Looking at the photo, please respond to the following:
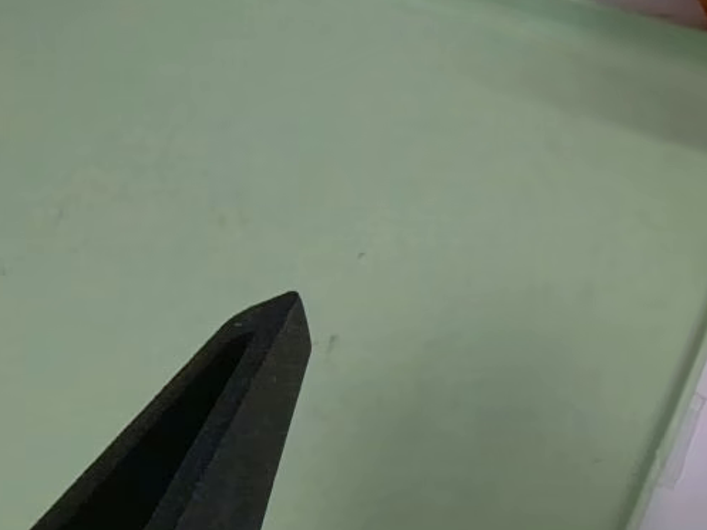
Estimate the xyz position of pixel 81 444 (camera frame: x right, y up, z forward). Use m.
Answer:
(-0.077, -0.054, 0.294)

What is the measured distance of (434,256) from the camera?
301 millimetres

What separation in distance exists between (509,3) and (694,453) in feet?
0.620

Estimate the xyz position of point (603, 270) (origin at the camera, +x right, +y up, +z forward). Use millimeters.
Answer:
(78, -1, 284)

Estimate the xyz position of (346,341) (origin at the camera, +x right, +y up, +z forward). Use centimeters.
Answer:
(-0.1, -2.4, 29.2)

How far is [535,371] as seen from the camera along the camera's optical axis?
27.0cm

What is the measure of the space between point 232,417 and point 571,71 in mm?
266

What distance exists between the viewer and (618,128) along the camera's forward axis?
12.34 inches

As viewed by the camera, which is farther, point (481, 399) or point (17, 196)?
point (17, 196)

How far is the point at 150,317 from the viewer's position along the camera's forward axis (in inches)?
12.34

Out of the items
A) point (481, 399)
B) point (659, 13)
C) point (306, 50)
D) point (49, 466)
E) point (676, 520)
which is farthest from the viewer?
point (306, 50)

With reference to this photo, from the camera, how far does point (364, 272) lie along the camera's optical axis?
30.4cm

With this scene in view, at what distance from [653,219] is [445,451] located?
10.2cm

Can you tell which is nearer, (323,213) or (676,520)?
(676,520)

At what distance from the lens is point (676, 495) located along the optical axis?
24.0 centimetres

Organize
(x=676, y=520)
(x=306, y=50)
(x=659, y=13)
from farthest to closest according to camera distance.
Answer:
1. (x=306, y=50)
2. (x=659, y=13)
3. (x=676, y=520)

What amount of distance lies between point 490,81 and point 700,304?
0.386ft

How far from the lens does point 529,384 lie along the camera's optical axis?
268 mm

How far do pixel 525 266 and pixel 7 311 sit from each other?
0.166 m

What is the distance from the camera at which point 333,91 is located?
1.154ft

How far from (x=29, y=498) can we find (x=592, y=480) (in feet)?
0.530

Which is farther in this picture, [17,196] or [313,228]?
[17,196]

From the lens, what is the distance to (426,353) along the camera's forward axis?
28.2cm
